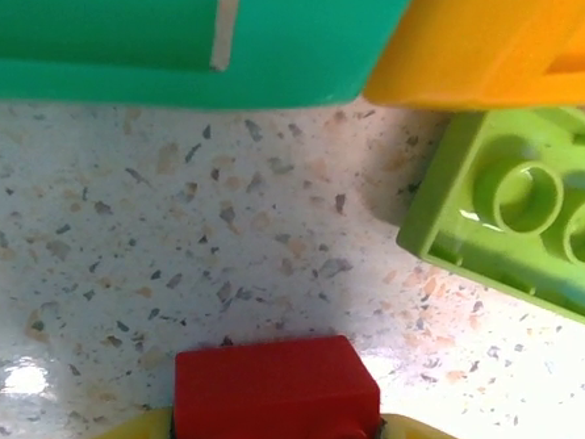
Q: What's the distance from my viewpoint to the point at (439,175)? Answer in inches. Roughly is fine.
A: Estimated at 3 inches.
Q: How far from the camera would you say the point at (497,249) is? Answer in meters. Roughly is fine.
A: Looks like 0.09 meters.
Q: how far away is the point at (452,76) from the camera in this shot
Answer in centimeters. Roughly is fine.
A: 5 centimeters or so.
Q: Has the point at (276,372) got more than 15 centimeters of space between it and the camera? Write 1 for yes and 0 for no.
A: 0
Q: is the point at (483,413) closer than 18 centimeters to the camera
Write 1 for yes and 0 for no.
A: 1
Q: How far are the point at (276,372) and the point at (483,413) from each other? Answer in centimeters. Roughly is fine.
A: 6 centimeters or so.
